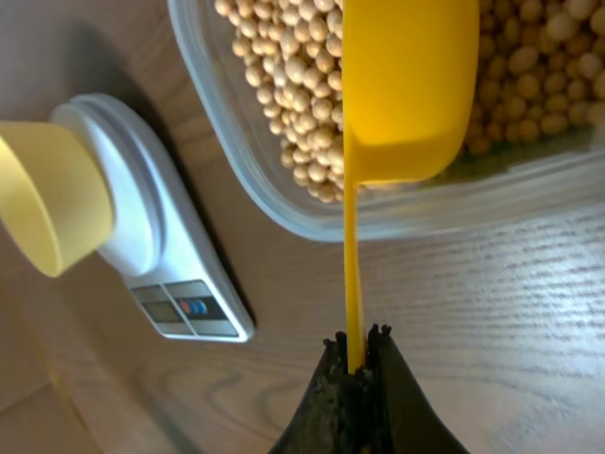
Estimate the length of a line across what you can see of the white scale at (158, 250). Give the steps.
Actual span: about 21.5 cm
Edges: (79, 96), (202, 340)
Span in pixels = sqrt((202 - 79)^2 + (340 - 96)^2) = 273 px
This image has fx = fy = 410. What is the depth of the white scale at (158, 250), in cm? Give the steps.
Depth = focal length * actual span / span in pixels = 410 * 21.5 / 273 = 32.3 cm
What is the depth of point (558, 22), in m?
0.10
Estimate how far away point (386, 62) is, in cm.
9.4
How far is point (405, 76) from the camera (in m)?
0.10
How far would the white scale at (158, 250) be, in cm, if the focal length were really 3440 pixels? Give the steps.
Depth = focal length * actual span / span in pixels = 3440 * 21.5 / 273 = 270.9 cm
